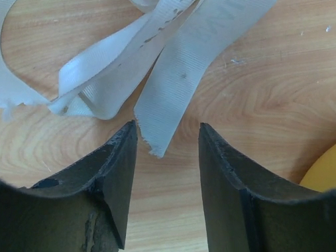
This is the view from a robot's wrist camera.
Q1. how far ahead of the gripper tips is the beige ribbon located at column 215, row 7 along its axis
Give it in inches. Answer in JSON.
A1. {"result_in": 0.6}

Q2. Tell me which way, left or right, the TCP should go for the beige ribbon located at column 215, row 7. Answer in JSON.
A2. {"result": "right"}

